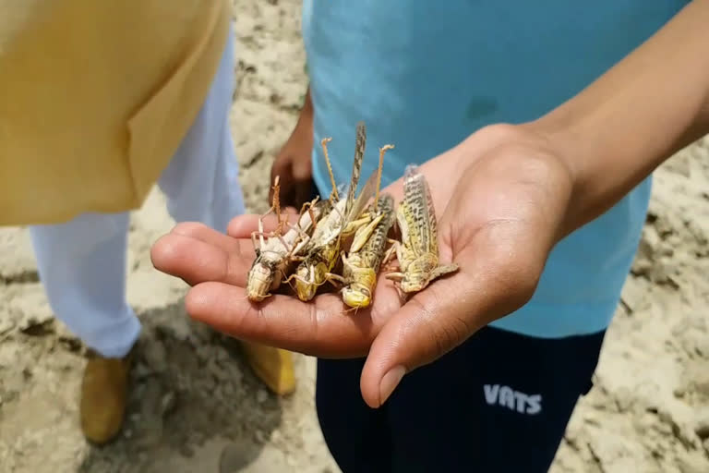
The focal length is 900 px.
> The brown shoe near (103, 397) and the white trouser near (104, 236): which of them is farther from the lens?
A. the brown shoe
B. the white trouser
A. the brown shoe
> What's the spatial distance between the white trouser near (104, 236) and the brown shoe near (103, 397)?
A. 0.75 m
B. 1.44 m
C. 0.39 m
C. 0.39 m
